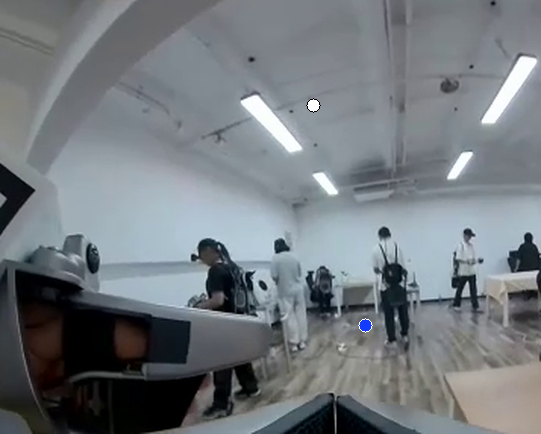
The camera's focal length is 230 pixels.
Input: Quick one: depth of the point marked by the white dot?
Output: 333 cm
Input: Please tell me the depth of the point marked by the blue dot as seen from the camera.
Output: 368 cm
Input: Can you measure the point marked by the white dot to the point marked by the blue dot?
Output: 385 cm
